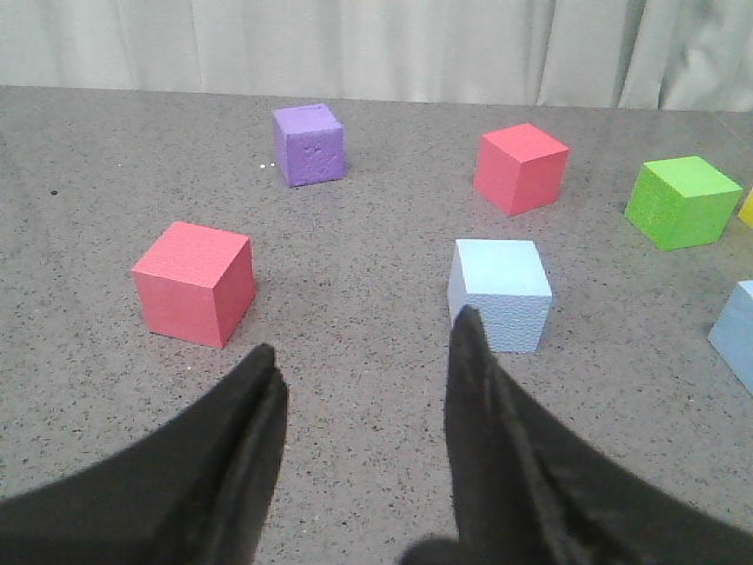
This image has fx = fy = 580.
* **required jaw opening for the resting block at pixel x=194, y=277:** 3.7 inches
